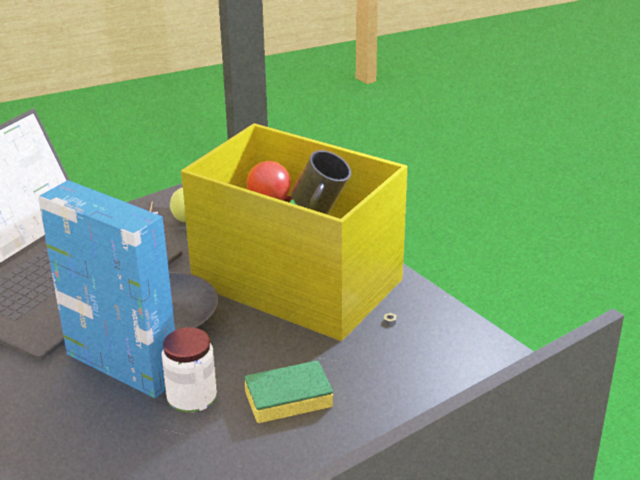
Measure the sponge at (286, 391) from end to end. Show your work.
Real span: about 11.7 cm
Edges: (249, 400), (328, 382)
Apparent span = sqrt((328 - 249)^2 + (400 - 382)^2) = 81 px
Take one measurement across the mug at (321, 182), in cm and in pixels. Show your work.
Real span: about 6.8 cm
Edges: (302, 172), (339, 192)
Apparent span = sqrt((339 - 302)^2 + (192 - 172)^2) = 42 px
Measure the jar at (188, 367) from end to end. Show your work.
Real span: about 12.0 cm
Edges: (184, 328), (193, 411)
Apparent span = sqrt((193 - 184)^2 + (411 - 328)^2) = 83 px
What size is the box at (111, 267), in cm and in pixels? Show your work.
Real span: about 29.8 cm
Edges: (97, 192), (133, 386)
Apparent span = sqrt((133 - 97)^2 + (386 - 192)^2) = 197 px
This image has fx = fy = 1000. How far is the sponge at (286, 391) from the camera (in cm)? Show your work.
Depth = focal length * real span / apparent span = 1000 * 11.7 / 81 = 144.4 cm
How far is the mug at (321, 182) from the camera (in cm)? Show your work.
Depth = focal length * real span / apparent span = 1000 * 6.8 / 42 = 161.9 cm
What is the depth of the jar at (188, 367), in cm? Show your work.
Depth = focal length * real span / apparent span = 1000 * 12.0 / 83 = 144.6 cm
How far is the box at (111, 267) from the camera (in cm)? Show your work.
Depth = focal length * real span / apparent span = 1000 * 29.8 / 197 = 151.3 cm
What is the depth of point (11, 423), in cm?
142.6
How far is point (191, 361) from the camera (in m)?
1.389
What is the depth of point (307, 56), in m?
4.174
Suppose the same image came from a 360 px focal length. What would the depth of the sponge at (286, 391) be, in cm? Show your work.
Depth = focal length * real span / apparent span = 360 * 11.7 / 81 = 52.0 cm
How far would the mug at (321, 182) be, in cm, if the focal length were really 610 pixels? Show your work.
Depth = focal length * real span / apparent span = 610 * 6.8 / 42 = 98.8 cm
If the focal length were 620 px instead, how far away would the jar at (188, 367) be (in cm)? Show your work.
Depth = focal length * real span / apparent span = 620 * 12.0 / 83 = 89.6 cm
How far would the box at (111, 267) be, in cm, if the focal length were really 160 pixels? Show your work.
Depth = focal length * real span / apparent span = 160 * 29.8 / 197 = 24.2 cm
